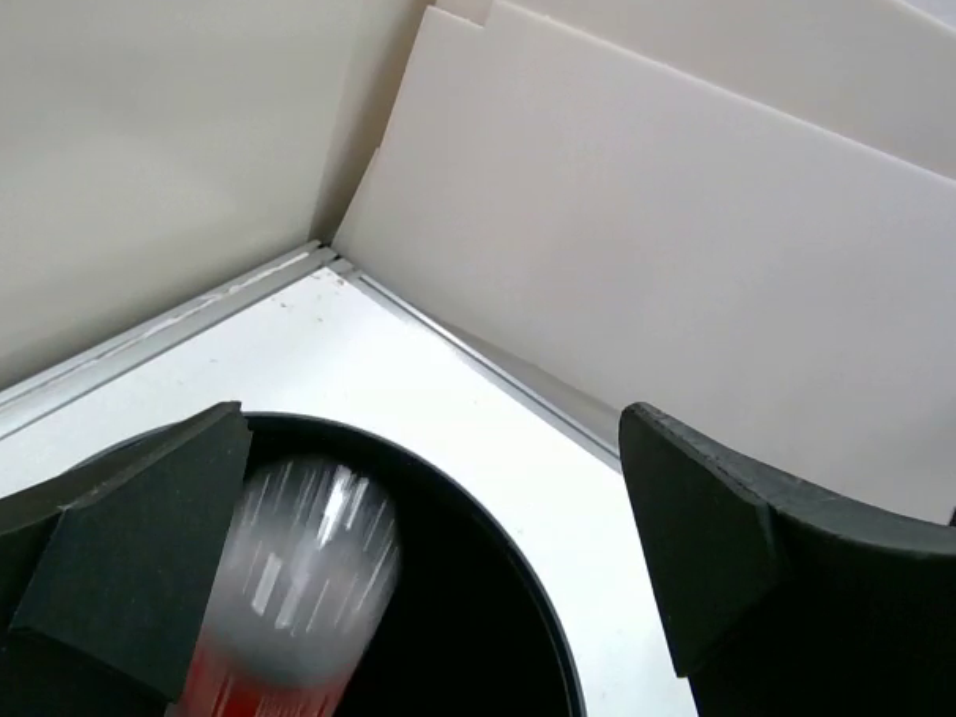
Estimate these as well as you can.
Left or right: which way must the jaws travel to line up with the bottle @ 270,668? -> left
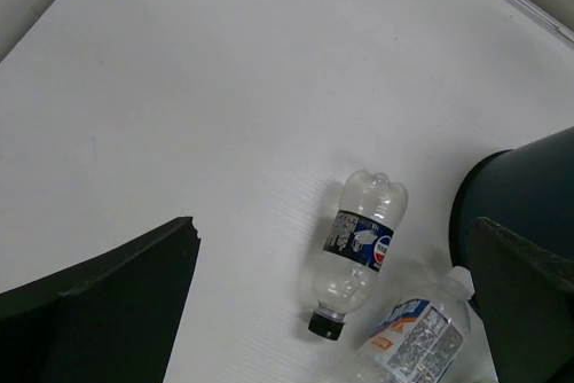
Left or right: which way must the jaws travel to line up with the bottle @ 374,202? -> right
